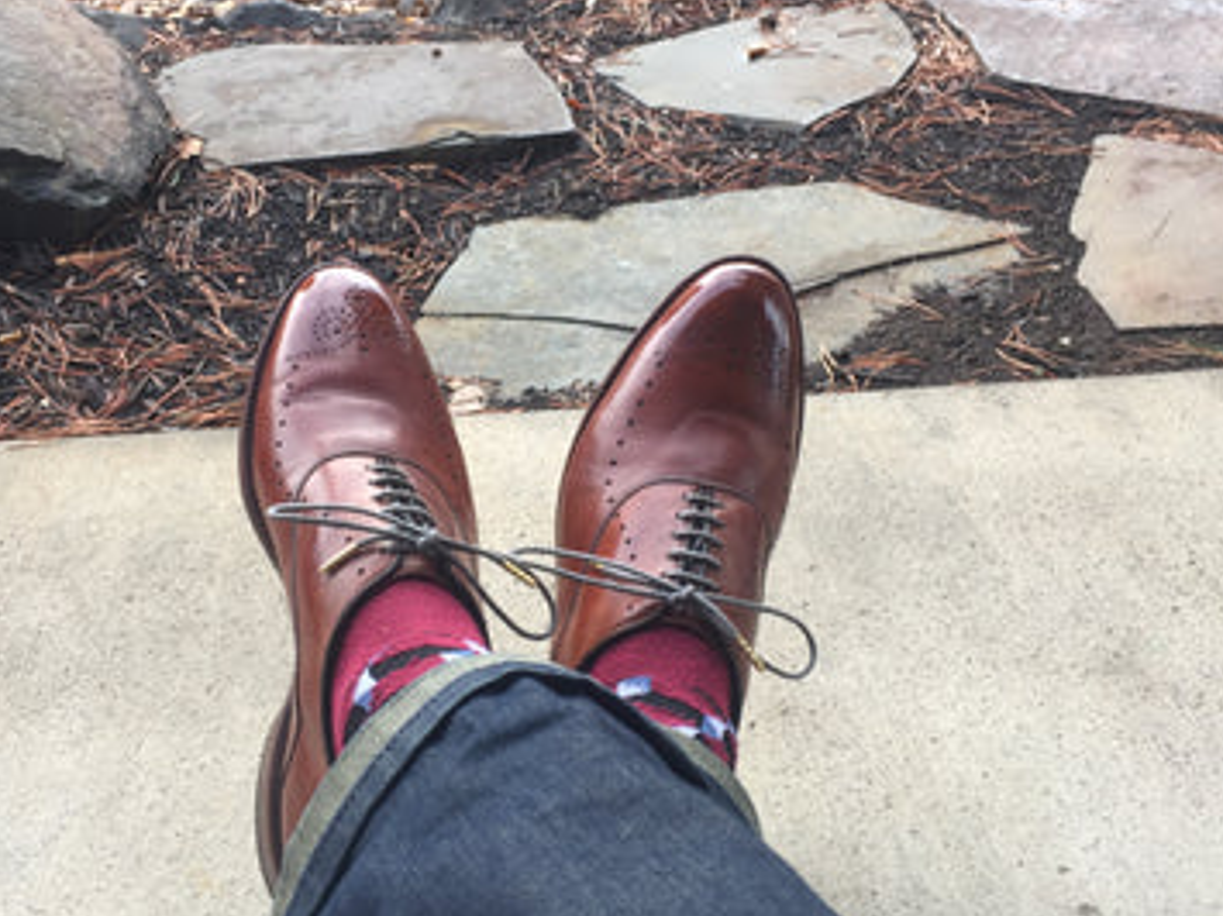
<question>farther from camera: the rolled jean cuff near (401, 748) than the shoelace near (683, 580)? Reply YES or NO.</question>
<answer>NO</answer>
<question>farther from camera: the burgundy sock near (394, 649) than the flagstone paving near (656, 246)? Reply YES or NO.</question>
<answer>NO</answer>
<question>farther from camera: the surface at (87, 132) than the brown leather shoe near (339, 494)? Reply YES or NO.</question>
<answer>YES</answer>
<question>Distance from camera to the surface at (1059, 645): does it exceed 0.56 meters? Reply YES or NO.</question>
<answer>YES</answer>
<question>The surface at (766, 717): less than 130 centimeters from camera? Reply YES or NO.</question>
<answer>YES</answer>
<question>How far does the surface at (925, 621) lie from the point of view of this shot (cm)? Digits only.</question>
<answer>98.2</answer>
